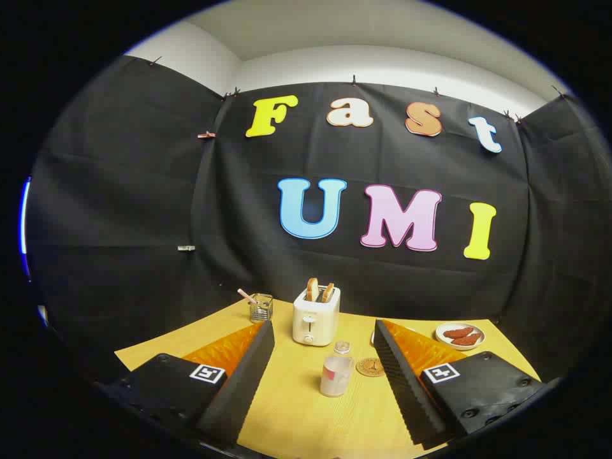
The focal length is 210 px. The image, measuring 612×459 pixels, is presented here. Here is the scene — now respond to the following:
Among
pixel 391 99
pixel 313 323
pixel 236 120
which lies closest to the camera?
pixel 313 323

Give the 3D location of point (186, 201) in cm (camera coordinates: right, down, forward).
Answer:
(-64.1, -17.7, 97.8)

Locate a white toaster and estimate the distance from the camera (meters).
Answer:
[315, 315], 0.516 meters

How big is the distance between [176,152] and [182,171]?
0.438 feet

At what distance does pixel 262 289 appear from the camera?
37.80 inches

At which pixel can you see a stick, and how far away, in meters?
[244,294], 0.676 meters

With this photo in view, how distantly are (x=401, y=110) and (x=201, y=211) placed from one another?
4.058 feet

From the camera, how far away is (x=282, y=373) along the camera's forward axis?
396 millimetres

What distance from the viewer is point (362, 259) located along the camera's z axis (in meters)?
0.86

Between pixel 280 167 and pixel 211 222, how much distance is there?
48.4 cm

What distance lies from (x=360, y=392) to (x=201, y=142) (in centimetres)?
142.9

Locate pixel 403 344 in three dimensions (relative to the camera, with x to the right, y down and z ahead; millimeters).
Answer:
(54, 75, 92)

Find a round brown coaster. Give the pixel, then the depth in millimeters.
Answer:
(370,367), 413 millimeters

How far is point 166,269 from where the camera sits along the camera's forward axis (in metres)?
0.85

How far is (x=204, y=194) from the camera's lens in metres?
1.04

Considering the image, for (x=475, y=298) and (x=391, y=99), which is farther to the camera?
(x=391, y=99)

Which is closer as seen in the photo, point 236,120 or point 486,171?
point 486,171

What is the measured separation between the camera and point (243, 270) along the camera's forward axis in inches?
39.04

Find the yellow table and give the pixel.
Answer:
(297, 415)

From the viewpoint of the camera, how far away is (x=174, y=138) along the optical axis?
0.84 meters

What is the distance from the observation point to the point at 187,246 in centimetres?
98.2

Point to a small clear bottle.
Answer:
(336, 373)
